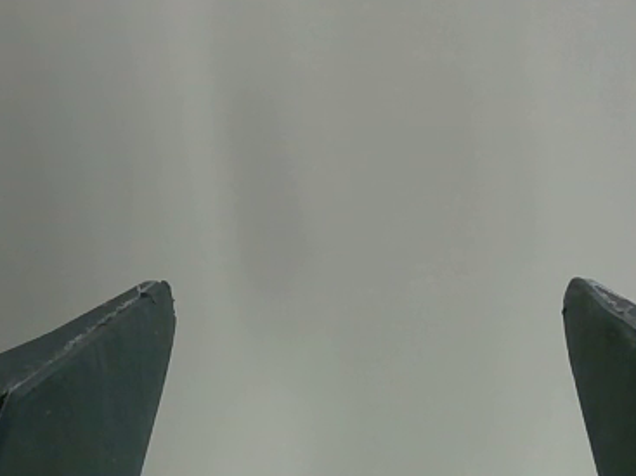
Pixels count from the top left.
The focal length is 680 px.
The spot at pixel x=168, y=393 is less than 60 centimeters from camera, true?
Yes.
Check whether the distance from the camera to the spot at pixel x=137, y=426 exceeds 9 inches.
No.
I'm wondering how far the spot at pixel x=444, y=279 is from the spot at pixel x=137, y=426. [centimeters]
25.4
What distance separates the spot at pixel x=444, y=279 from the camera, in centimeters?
36.3
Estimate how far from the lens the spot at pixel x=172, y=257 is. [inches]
12.6
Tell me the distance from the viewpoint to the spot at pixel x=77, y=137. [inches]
12.2
